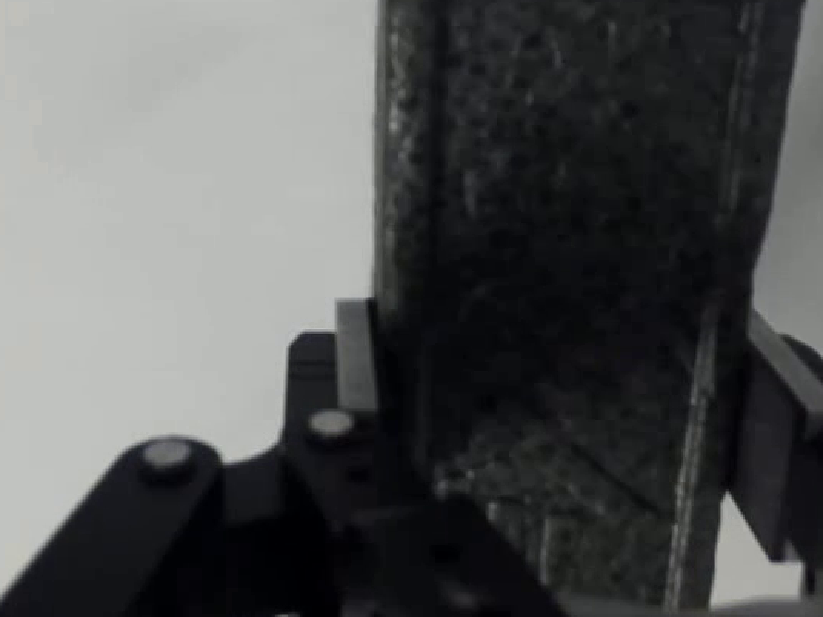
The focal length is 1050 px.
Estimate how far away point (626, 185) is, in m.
0.139
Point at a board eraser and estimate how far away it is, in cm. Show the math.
Position in the image: (585, 40)
Endpoints: (376, 221), (751, 276)
Size in pixels = √((751 − 376)² + (276 − 221)²) = 379 px
Physical size ≈ 5.1 cm
Distance from the camera = focal length × physical size / size in pixels = 1050 × 5.1 / 379 = 14.1 cm
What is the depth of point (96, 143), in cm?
29.3
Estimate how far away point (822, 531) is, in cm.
12.3
